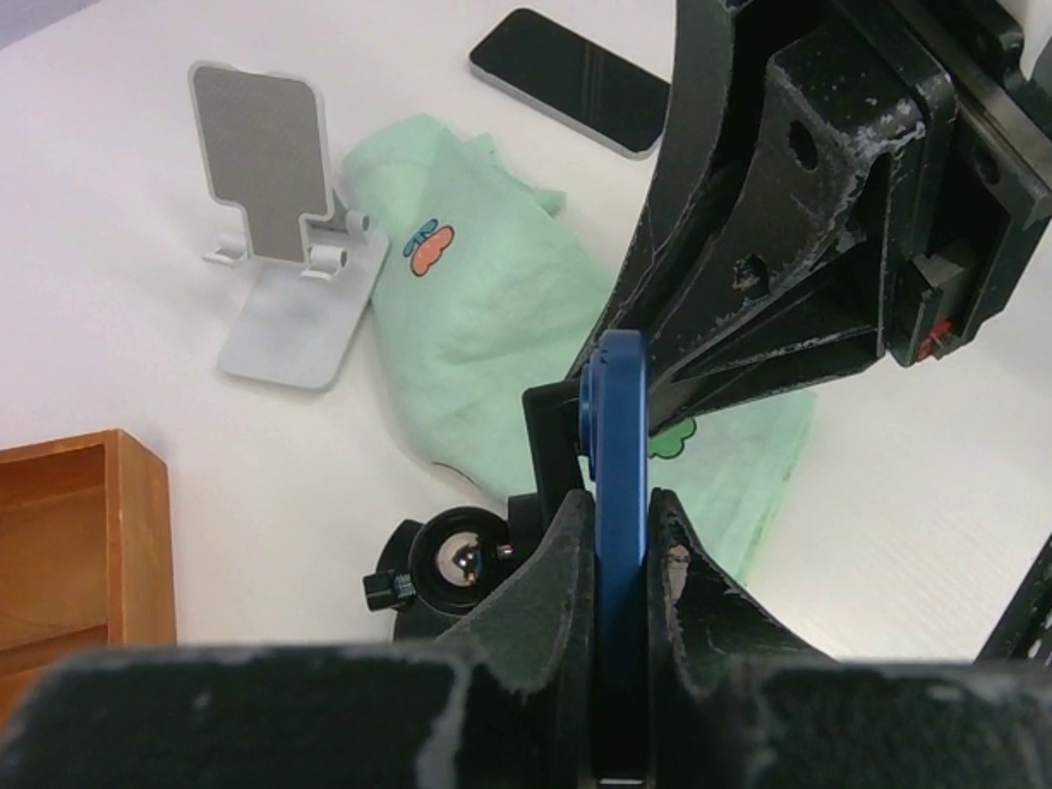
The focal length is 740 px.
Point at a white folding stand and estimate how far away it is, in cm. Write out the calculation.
Pixel: (335, 265)
Edge pixels: (281, 77), (308, 388)
Apparent span = sqrt((308 - 281)^2 + (388 - 77)^2) = 312 px
Physical span: about 15.5 cm
Depth = focal length * physical span / apparent span = 740 * 15.5 / 312 = 36.8 cm
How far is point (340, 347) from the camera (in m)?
0.409
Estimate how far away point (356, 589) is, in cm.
36.5
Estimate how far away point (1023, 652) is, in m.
0.388
